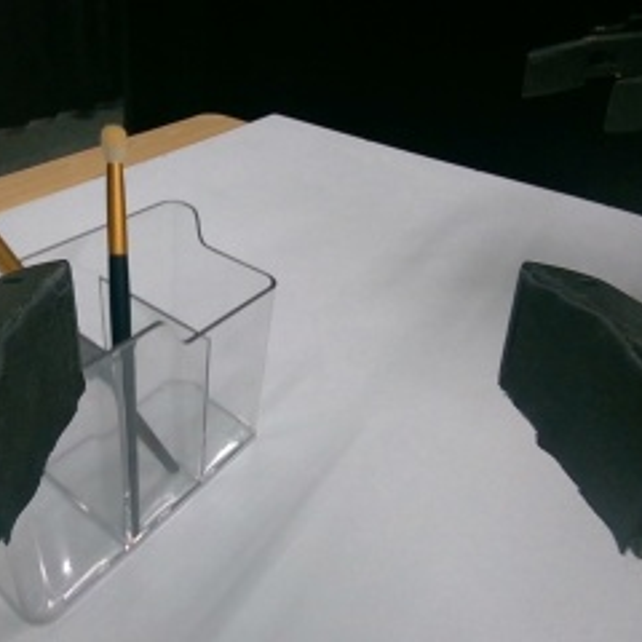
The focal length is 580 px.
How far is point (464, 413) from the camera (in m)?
0.305
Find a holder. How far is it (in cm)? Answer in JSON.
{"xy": [161, 426], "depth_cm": 20.3}
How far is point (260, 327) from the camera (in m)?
0.233
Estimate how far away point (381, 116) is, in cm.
120.4
